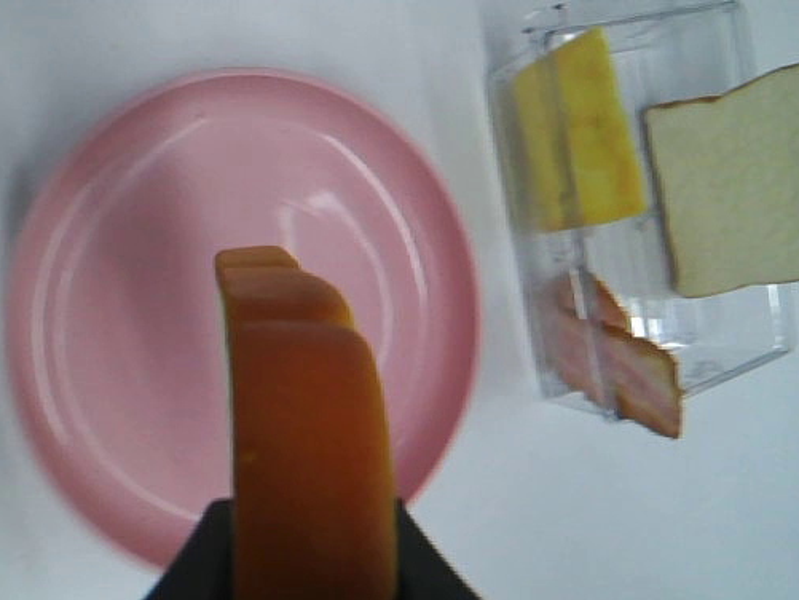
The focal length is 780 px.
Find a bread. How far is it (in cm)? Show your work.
Position in the image: (734, 152)
Endpoints: (728, 91), (759, 282)
Apparent span = √((759 - 728)² + (282 - 91)²) = 193 px
Actual span ≈ 9.7 cm
Distance = focal length × actual span / apparent span = 780 × 9.7 / 193 = 39.2 cm
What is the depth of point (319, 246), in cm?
35.8
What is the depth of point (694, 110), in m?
0.414
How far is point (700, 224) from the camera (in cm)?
42.6
